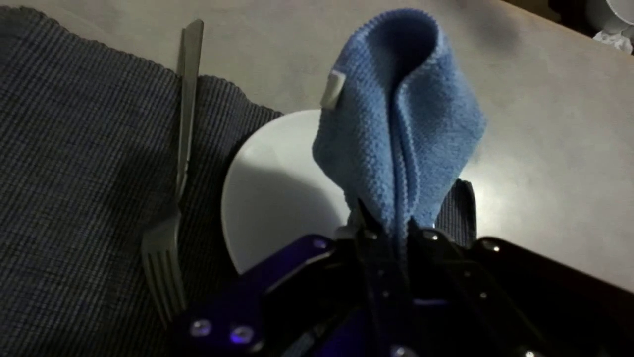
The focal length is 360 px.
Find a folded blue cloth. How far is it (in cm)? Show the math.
Location: (371, 134)
Endpoints: (349, 207), (444, 35)
Apparent span = sqrt((444 - 349)**2 + (207 - 35)**2) = 196 px
True span ~ 7.7 cm
Distance = focal length * true span / apparent span = 360 * 7.7 / 196 = 14.1 cm
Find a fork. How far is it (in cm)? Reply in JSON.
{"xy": [186, 114], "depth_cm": 21.8}
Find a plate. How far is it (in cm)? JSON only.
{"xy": [268, 198], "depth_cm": 21.5}
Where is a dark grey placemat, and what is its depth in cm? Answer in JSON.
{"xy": [64, 148], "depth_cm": 19.5}
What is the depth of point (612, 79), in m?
0.395
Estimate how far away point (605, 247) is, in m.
0.310
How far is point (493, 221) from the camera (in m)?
0.279
